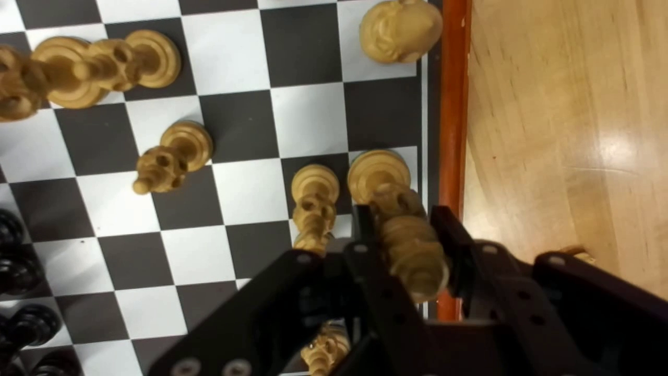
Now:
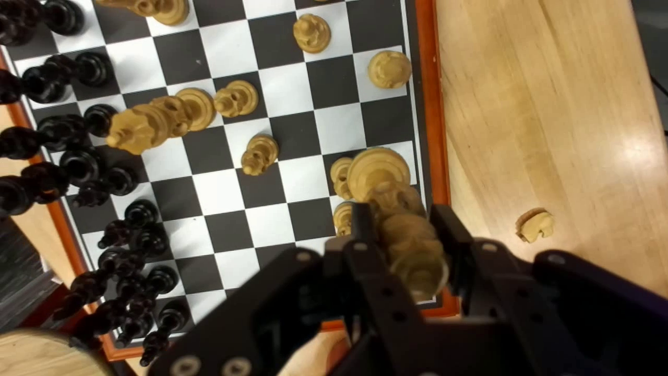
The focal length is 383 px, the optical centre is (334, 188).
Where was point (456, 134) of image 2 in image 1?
[479, 139]
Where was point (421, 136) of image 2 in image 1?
[432, 136]
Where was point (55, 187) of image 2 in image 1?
out of view
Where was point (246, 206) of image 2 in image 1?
[162, 226]
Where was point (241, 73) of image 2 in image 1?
[153, 19]
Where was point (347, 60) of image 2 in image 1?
[328, 13]
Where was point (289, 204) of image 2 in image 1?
[228, 228]
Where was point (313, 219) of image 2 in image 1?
[264, 250]
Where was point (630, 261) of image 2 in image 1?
out of view
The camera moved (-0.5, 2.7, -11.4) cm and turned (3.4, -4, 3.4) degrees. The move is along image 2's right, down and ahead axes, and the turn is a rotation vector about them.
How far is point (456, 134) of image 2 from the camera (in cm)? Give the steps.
Match in image 1: (479, 139)
Lens distortion: small
Corrected for the turn = (479, 139) rotated by (-3.4, 4, -3.4) degrees = (507, 151)
Parallax in x = 507 − 456 = 51 px
Pixels from centre = 507 − 334 = 173 px
Depth = (focal length × move right − pixels from centre × move ahead) ÷ parallax = (383 × (-0.5) − 173 × (-11.4)) ÷ 51 = (-191.5 − (-1972.2)) ÷ 51 = 1780.7 ÷ 51 = 34.9 cm
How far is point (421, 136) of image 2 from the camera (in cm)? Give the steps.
Match in image 1: (432, 136)
Lens distortion: small
Corrected for the turn = (432, 136) rotated by (-3.4, 4, -3.4) degrees = (458, 152)
Parallax in x = 458 − 421 = 37 px
Pixels from centre = 458 − 334 = 124 px
Depth = (focal length × move right − pixels from centre × move ahead) ÷ parallax = (383 × (-0.5) − 124 × (-11.4)) ÷ 37 = (-191.5 − (-1413.6)) ÷ 37 = 1222.1 ÷ 37 = 33.0 cm
